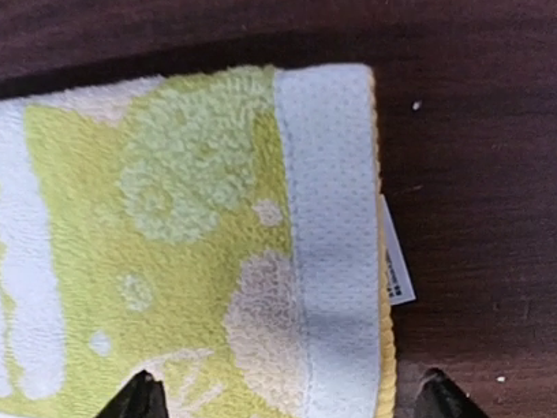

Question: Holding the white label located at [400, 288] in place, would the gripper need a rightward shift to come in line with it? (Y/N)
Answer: Y.

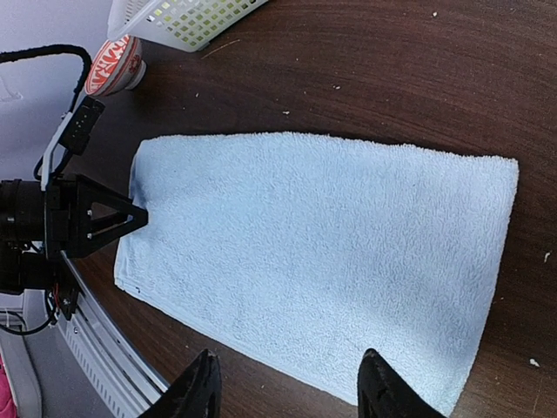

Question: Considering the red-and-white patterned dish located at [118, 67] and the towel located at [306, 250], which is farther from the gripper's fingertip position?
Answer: The red-and-white patterned dish.

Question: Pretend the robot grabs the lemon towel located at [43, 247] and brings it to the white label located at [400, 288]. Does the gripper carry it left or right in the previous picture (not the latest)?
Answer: Right.

